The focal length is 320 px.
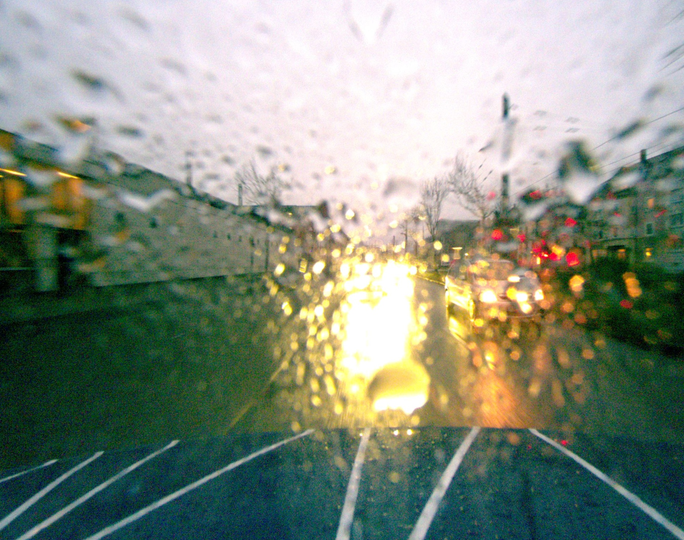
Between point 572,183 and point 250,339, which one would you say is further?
point 572,183

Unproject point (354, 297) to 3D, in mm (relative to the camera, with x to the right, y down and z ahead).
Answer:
(667, 1319, 15181)

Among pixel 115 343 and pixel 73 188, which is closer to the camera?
pixel 115 343

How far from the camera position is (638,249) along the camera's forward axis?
138 feet

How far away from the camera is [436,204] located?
89.4 feet

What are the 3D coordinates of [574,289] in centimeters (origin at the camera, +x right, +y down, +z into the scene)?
(1185, 100, 1535)

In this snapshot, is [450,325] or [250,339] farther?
[450,325]

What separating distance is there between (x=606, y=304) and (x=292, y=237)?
4289 centimetres

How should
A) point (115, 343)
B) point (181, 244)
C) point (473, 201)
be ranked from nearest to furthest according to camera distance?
point (115, 343), point (473, 201), point (181, 244)

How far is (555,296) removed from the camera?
12.1 meters

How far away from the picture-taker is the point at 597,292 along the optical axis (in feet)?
45.0

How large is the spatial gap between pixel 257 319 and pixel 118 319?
349cm

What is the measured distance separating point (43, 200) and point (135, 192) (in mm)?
4786

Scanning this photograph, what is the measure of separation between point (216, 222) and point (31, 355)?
70.0 feet

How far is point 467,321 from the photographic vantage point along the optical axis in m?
8.08

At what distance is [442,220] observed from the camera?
122 ft

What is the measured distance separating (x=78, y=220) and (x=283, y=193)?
8.86 m

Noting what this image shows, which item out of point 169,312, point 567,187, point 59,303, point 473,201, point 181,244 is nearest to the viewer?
point 169,312

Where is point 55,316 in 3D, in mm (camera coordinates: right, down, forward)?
(-7583, 1251, 9295)

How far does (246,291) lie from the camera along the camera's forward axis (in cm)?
1725

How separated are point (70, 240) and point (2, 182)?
2.77 metres

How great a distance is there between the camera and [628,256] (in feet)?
143

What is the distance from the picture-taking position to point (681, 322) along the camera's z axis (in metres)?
6.80
